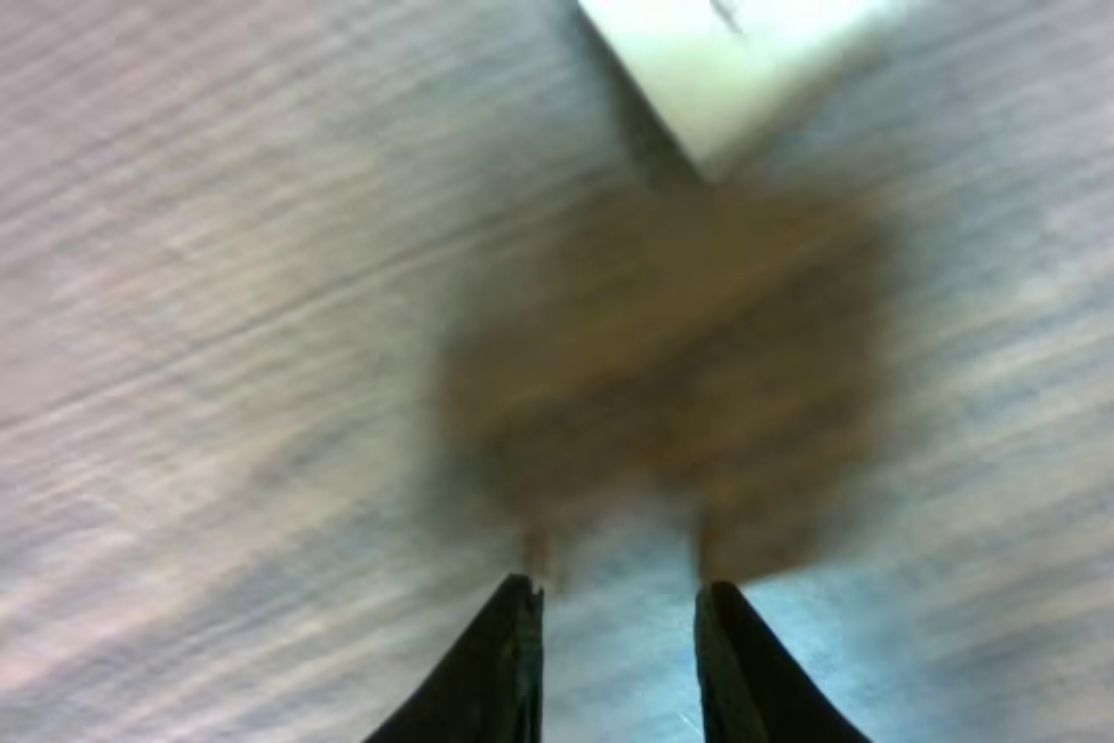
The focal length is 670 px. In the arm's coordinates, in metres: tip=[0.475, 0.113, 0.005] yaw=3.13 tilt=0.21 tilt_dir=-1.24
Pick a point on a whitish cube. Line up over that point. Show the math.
Whitish cube: at (737, 52)
Where the gripper would land: (640, 580)
Offset right in the picture ~ 0.012 m
Offset up in the picture ~ 0.074 m
Picture right, in the arm's axes = (cos(yaw), sin(yaw)) = (cos(3.13), sin(3.13)) = (-1.000, 0.012)
Picture up, in the arm's axes = (-sin(yaw), cos(yaw)) = (-0.012, -1.000)
Move = offset right * picture right + offset up * picture up = 0.012 * (-1.000, 0.012) + 0.074 * (-0.012, -1.000) = (-0.013, -0.074) m
Target = tip + move = (0.475, 0.113) + (-0.013, -0.074) = (0.462, 0.039) m
Distance to move = sqrt((-0.013)**2 + (-0.074)**2) = 0.075 m
Lined up already (within 0.02 m)? 0.075 >= 0.02, so no
